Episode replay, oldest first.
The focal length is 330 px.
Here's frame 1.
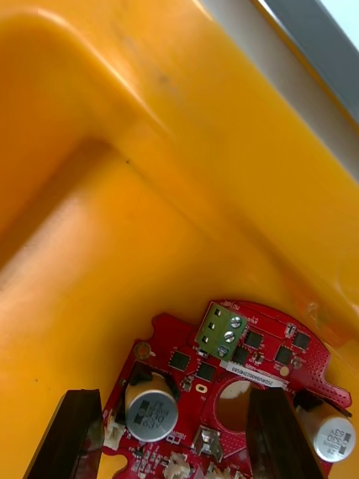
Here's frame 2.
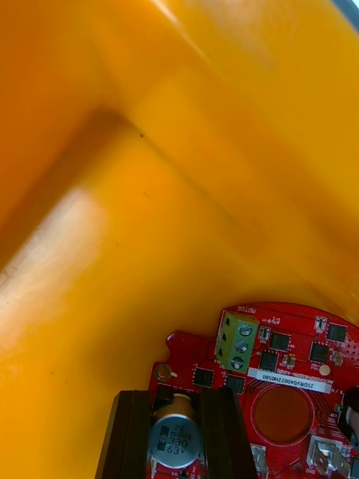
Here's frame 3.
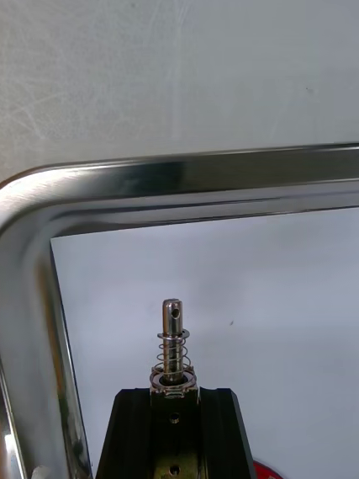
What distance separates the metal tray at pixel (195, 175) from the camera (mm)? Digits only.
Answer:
100
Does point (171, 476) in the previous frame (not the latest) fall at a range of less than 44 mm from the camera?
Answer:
No.
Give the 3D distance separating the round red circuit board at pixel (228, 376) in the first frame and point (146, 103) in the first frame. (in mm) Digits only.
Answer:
96
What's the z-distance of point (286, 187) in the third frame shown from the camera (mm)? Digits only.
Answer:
104
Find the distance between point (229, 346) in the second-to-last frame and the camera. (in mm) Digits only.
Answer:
102
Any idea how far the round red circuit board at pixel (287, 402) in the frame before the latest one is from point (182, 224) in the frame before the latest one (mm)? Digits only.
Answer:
69
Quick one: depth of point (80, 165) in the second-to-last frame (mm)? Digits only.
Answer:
101
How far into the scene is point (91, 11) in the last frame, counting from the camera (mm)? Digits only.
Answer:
117
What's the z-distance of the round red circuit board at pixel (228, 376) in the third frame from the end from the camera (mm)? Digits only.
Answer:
118
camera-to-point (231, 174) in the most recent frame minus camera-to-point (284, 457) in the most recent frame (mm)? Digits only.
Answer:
-57
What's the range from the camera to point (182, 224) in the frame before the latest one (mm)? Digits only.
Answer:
108
